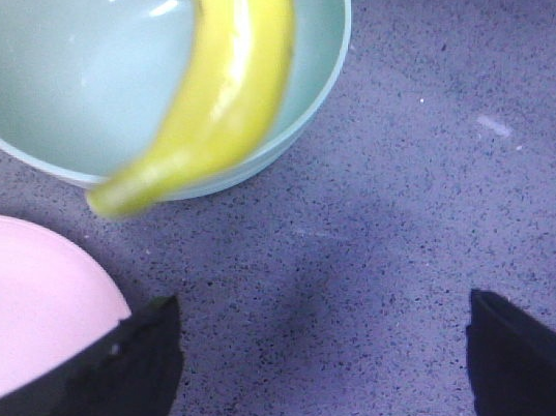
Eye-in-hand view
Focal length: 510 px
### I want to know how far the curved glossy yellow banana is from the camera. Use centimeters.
14.3 centimeters.

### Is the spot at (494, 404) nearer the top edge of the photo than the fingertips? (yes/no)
No.

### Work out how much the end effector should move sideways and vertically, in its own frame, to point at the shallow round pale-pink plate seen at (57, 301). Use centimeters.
Left: 14.3 centimeters, then down: 7.5 centimeters.

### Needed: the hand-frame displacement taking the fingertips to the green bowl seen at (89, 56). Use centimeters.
Left: 14.2 centimeters, then up: 4.9 centimeters, then forward: 23.7 centimeters.

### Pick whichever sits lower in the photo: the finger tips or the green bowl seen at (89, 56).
The finger tips.

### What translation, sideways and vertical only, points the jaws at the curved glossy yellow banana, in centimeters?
Left: 2.6 centimeters, then up: 5.0 centimeters.

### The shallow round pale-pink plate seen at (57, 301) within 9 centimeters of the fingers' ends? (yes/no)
No.

